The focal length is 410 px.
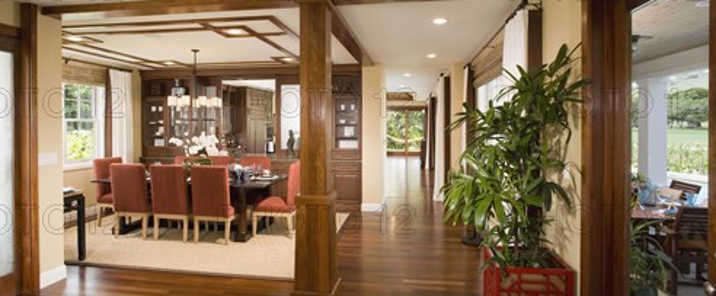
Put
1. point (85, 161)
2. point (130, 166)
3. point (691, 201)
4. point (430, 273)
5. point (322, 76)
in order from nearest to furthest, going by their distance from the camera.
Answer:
point (691, 201) < point (322, 76) < point (430, 273) < point (130, 166) < point (85, 161)

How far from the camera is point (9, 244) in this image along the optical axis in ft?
10.7

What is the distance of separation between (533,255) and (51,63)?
397cm

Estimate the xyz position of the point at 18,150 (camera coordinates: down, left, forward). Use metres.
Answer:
(0.02, 2.67, 3.25)

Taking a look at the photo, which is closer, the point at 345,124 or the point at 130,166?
the point at 130,166

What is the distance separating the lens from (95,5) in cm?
332

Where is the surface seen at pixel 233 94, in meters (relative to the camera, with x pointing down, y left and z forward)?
(-1.20, 2.77, 9.18)

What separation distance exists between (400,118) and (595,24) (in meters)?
15.8

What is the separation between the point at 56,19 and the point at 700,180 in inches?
175

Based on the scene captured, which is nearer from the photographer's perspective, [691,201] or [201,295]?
[691,201]

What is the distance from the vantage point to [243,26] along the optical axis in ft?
14.2

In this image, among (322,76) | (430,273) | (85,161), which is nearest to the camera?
(322,76)

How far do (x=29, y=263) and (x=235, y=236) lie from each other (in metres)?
1.99

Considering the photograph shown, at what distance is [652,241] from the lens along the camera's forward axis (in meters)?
2.00

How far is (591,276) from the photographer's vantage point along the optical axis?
88.0 inches

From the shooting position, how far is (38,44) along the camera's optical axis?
10.9 ft

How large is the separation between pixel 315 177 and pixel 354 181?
156 inches

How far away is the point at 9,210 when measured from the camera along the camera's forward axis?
3.23 metres

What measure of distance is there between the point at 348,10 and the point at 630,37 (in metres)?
2.27

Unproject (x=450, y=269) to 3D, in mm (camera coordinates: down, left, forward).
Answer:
(1124, -860, 3829)

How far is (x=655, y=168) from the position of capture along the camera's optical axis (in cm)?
192

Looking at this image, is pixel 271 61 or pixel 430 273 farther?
pixel 271 61

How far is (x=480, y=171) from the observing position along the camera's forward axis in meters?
2.45
